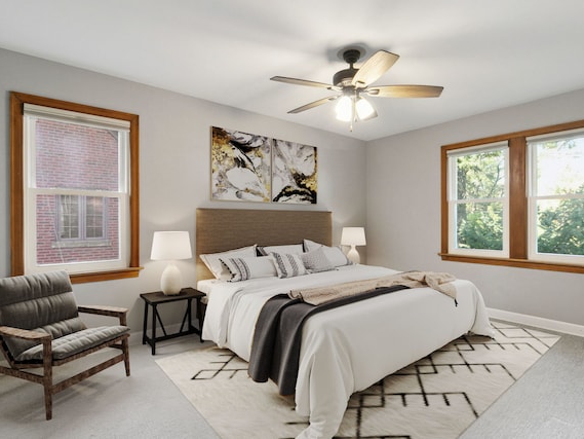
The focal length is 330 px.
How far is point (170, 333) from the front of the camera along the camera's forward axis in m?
3.64

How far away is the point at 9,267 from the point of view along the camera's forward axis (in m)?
2.81

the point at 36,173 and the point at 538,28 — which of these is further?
the point at 36,173

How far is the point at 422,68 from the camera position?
3.04m

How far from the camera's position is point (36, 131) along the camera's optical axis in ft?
9.86

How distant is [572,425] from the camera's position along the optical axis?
2.02 m

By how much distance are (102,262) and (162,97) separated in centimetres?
184

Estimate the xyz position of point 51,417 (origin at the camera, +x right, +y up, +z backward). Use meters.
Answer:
(-1.51, -1.24, -2.10)

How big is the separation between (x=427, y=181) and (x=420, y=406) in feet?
11.4

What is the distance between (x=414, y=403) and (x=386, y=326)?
52 cm

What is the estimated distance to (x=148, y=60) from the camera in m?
2.97

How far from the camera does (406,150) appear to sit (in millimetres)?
5184

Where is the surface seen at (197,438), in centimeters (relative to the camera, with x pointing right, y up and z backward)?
(-54, -125, -191)

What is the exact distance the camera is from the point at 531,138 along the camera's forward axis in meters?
3.91

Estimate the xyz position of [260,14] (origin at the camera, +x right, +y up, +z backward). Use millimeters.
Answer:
(-218, 1407, -2294)

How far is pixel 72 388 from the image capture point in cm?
251

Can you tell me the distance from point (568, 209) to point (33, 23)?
5.35 meters

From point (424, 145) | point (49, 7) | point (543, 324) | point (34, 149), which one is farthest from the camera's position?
point (424, 145)

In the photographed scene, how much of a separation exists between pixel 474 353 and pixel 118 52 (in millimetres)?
4153

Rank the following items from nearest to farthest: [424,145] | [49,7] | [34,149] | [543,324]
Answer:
1. [49,7]
2. [34,149]
3. [543,324]
4. [424,145]

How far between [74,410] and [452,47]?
3835 mm

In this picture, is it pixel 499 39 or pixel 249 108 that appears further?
pixel 249 108

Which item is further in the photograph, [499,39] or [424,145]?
[424,145]
